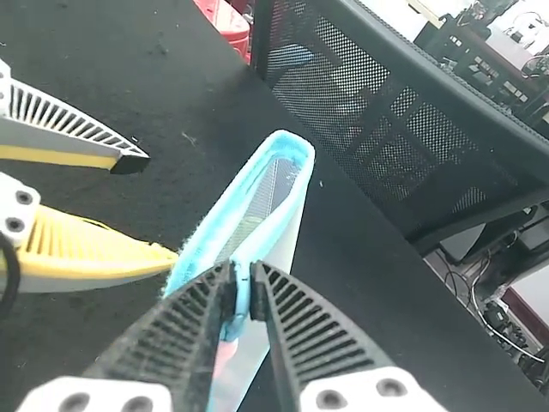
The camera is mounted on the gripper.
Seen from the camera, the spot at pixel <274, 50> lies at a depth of 57.7 centimetres.
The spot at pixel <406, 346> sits 40.8 centimetres from the camera.
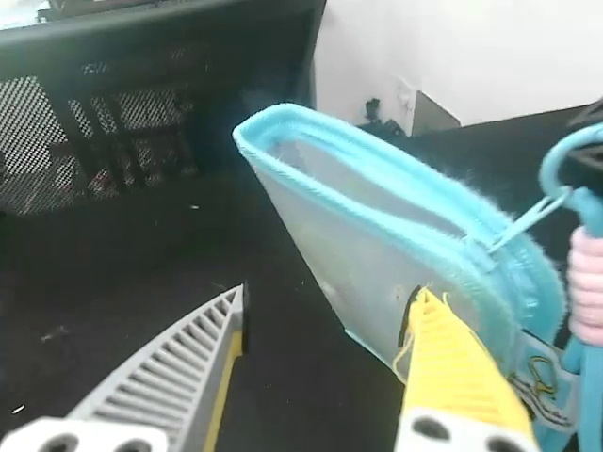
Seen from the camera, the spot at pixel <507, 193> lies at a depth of 46.8 centimetres.
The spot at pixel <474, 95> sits 96.2 centimetres from the camera.
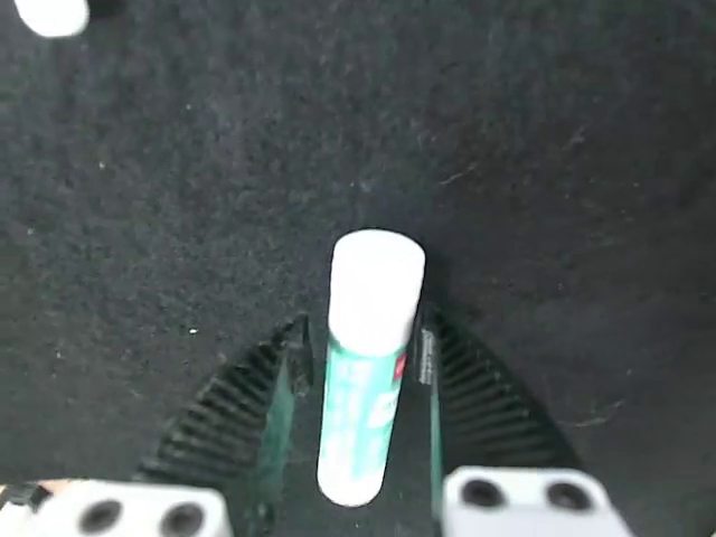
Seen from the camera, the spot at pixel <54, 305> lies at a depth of 14.8 centimetres.
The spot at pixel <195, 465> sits 8.7 centimetres from the camera.
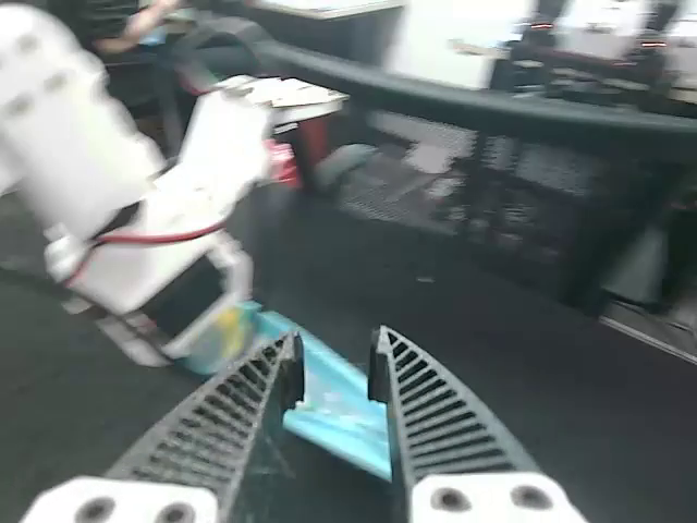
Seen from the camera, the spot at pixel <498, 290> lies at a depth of 49.3 centimetres.
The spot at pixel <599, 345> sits 43.8 centimetres from the camera.
